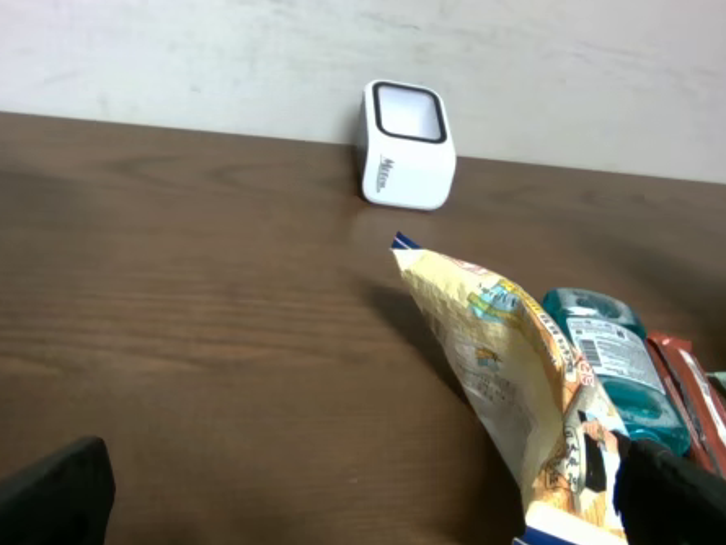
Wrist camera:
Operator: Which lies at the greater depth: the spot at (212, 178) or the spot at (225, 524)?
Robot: the spot at (212, 178)
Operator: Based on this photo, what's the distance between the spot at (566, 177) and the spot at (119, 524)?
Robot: Roughly 64.4 cm in a straight line.
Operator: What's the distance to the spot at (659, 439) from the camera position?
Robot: 30.0 cm.
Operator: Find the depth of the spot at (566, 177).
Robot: Maybe 69.7 cm.
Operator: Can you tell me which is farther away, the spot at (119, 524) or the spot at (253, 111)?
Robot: The spot at (253, 111).
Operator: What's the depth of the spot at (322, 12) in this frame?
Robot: About 53.8 cm from the camera.
